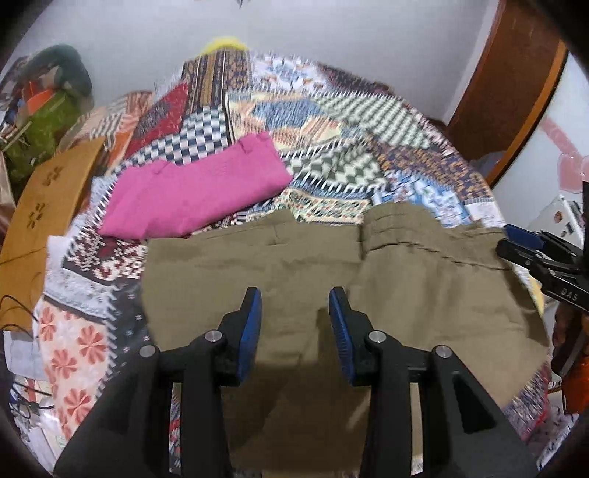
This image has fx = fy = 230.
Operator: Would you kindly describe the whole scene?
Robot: A pink folded cloth and a larger olive-coloured garment lie on a surface covered with patchwork-patterned fabric. Black gripper fingers with blue tips reach in from the bottom, and another black device with a blue tip is at the right edge. A pale wall and a brown door-like panel are in the background.
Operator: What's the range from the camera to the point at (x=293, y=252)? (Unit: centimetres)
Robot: 16.5
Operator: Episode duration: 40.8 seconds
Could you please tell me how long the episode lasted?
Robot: 40.8 seconds
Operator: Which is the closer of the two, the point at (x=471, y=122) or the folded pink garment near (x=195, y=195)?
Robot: folded pink garment near (x=195, y=195)
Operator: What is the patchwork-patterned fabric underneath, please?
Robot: The pink and olive cloth items
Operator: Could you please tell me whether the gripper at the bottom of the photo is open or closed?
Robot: The gripper is open, with a gap between its blue-tipped fingers.
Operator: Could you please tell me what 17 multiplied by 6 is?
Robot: 102
